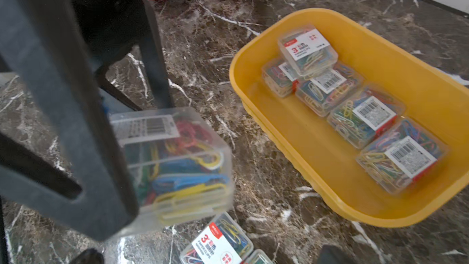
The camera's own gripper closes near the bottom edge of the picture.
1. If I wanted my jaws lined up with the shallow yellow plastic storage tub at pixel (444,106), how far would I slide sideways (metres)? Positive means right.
0.235
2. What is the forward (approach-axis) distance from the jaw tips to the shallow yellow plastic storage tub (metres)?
0.154
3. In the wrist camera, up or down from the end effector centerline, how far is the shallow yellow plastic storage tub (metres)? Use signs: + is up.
0.005
